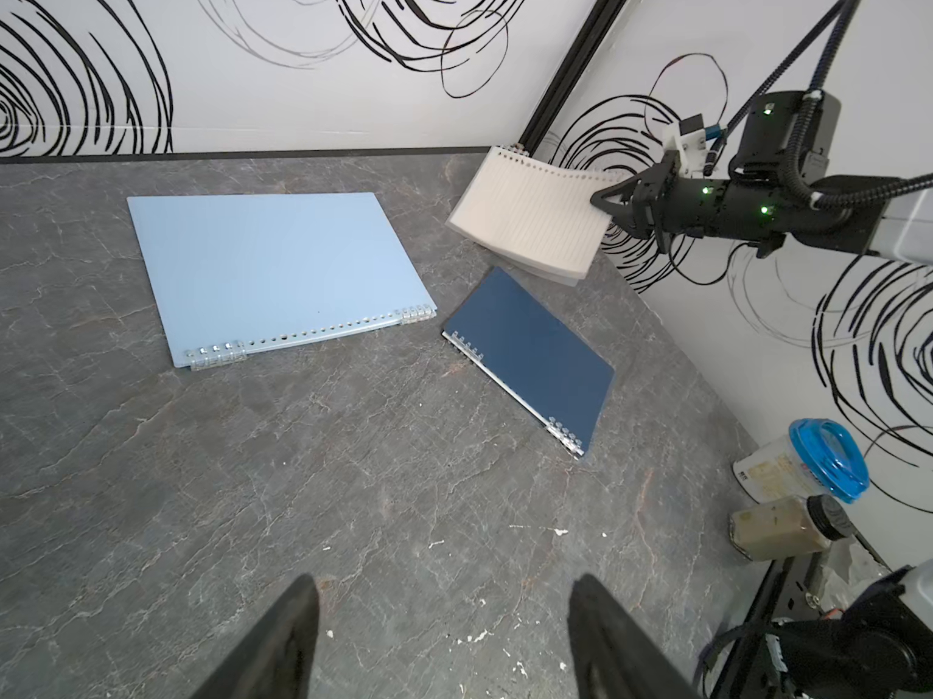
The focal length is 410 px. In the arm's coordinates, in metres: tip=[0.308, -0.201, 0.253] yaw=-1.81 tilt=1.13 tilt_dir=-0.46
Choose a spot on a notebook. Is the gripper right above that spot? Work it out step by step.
Notebook: at (271, 272)
Spot straight below the gripper: (299, 641)
Error right in the picture: about -0.086 m
Error up in the picture: about 0.292 m
Picture right, in the arm's axes = (cos(yaw), sin(yaw)) = (cos(-1.81), sin(-1.81)) = (-0.237, -0.972)
Picture up, in the arm's axes = (-sin(yaw), cos(yaw)) = (0.972, -0.237)
Move = error right * picture right + error up * picture up = -0.086 * (-0.237, -0.972) + 0.292 * (0.972, -0.237) = (0.304, 0.014) m
Target = tip + move = (0.308, -0.201) + (0.304, 0.014) = (0.612, -0.187) m
Distance to move = sqrt(0.304^2 + 0.014^2) = 0.304 m
Lined up (within 0.02 m)? 0.304 >= 0.02, so no
